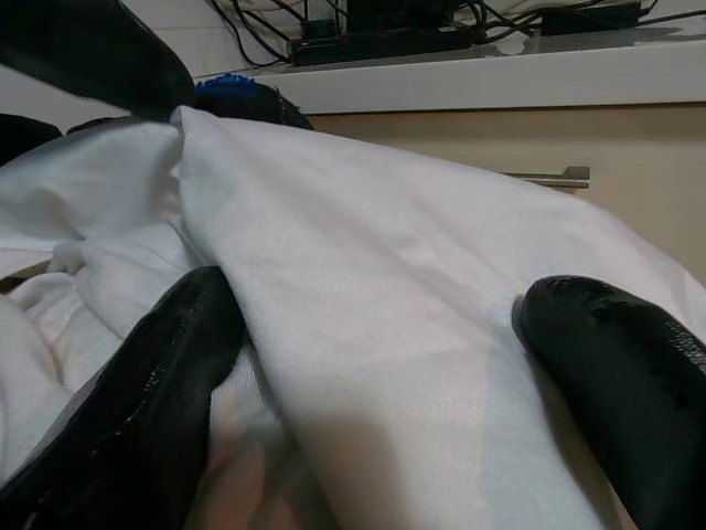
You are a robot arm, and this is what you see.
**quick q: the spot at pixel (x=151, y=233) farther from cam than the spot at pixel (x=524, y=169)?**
no

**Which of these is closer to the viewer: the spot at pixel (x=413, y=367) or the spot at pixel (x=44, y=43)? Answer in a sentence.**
Between the spot at pixel (x=44, y=43) and the spot at pixel (x=413, y=367), the nearer to the camera turns out to be the spot at pixel (x=413, y=367).

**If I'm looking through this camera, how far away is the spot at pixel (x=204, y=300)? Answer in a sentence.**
Looking through the camera, the spot at pixel (x=204, y=300) is about 78mm away.

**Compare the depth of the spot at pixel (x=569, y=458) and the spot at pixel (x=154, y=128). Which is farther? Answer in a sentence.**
In terms of distance to the camera, between the spot at pixel (x=569, y=458) and the spot at pixel (x=154, y=128) the larger belongs to the spot at pixel (x=154, y=128).

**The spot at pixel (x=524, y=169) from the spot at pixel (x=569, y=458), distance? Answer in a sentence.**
In the real scene, the spot at pixel (x=524, y=169) and the spot at pixel (x=569, y=458) are separated by 327mm, point to point.

